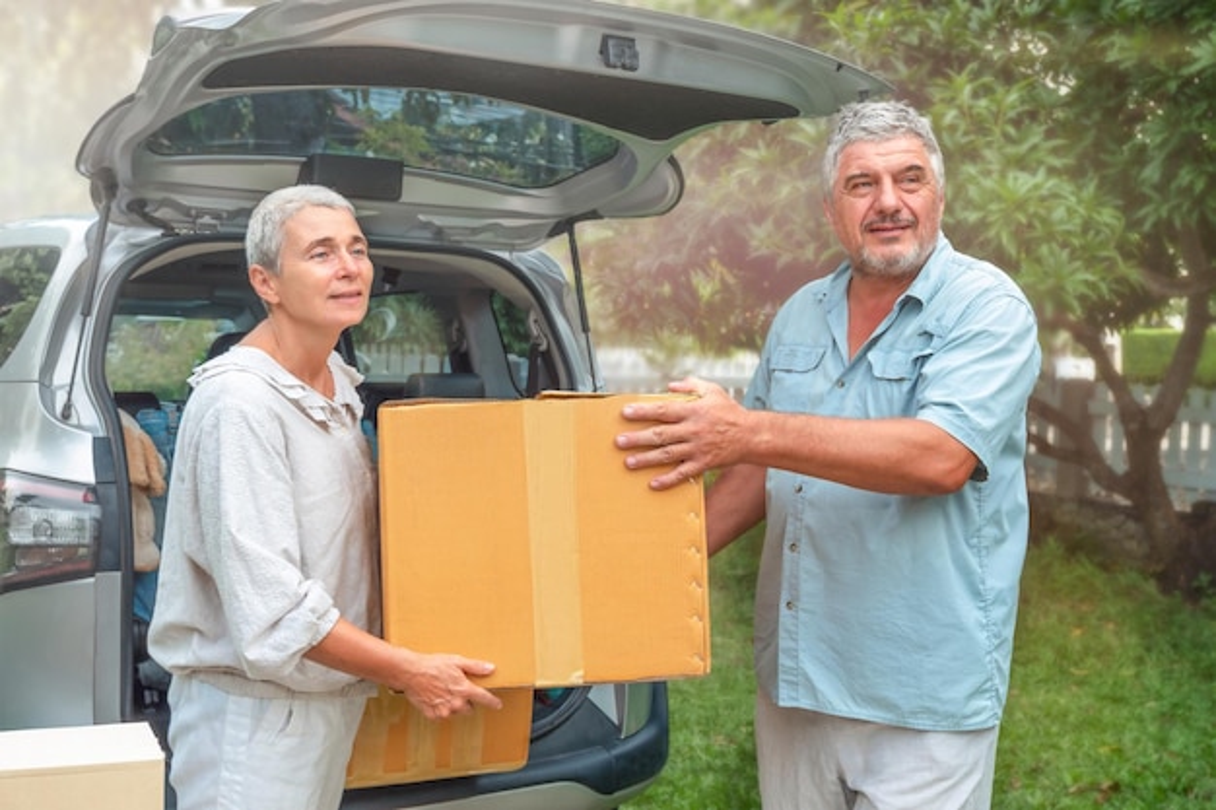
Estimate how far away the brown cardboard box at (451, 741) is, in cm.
237.1
